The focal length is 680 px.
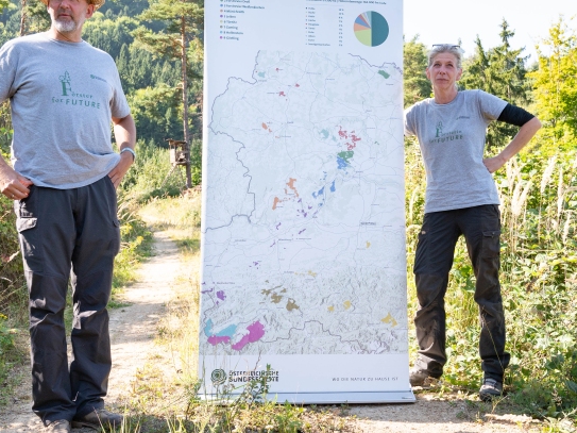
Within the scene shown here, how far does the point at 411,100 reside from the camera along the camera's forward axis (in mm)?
24646

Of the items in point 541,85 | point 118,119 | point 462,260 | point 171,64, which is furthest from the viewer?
point 171,64

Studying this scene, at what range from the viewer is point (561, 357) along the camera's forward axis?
3.75 metres

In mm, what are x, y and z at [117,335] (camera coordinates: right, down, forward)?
(-1378, 952, 5493)

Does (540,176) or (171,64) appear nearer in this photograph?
(540,176)

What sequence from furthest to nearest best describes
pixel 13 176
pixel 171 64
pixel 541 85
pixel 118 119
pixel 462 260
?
pixel 171 64 > pixel 541 85 > pixel 462 260 > pixel 118 119 > pixel 13 176

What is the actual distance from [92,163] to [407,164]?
5731 millimetres

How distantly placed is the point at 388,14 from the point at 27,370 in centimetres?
322

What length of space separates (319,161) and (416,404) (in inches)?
57.0

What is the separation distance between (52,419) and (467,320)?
2895 millimetres

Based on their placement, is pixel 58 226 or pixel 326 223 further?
pixel 326 223

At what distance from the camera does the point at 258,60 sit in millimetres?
3751

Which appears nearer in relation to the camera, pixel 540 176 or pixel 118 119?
pixel 118 119

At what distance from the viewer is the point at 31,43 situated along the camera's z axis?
3273mm

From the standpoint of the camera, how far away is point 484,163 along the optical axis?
396cm

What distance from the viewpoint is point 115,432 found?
316cm

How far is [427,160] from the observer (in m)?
4.03

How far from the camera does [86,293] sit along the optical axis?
333cm

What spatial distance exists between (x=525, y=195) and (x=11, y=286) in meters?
4.40

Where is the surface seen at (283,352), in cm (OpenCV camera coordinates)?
(-3, 74, 373)

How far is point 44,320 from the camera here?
3.17m

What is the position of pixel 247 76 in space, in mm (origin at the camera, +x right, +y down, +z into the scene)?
(-232, -787, 3742)

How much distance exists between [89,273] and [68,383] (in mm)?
523
